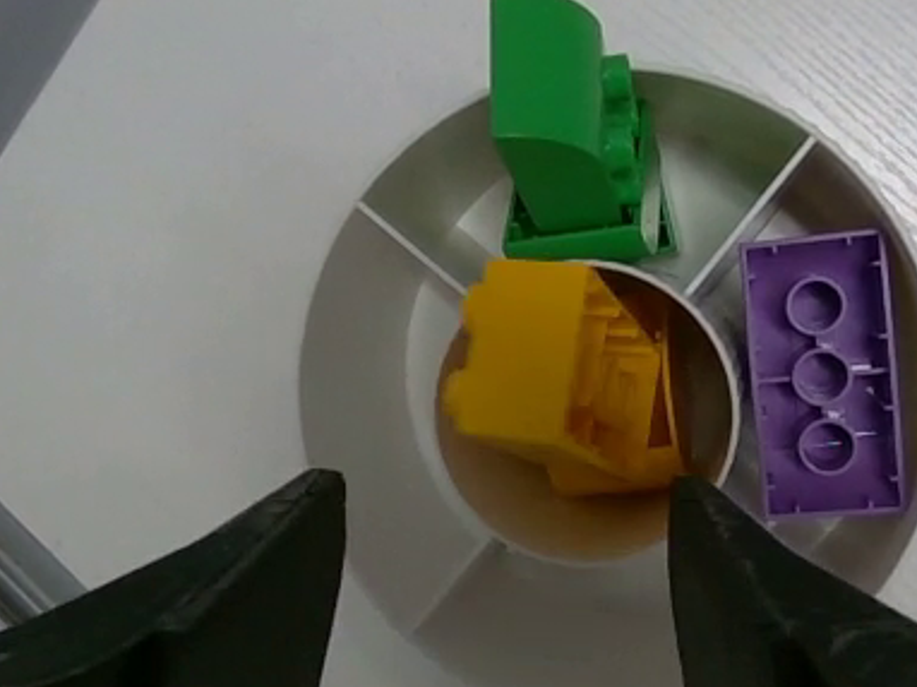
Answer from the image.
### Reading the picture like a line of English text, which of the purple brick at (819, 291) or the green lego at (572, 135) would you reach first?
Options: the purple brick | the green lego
the green lego

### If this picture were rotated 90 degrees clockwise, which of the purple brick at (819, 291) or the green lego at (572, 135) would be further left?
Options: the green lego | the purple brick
the purple brick

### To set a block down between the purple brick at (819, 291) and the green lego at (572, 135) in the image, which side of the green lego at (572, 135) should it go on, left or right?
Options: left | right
right

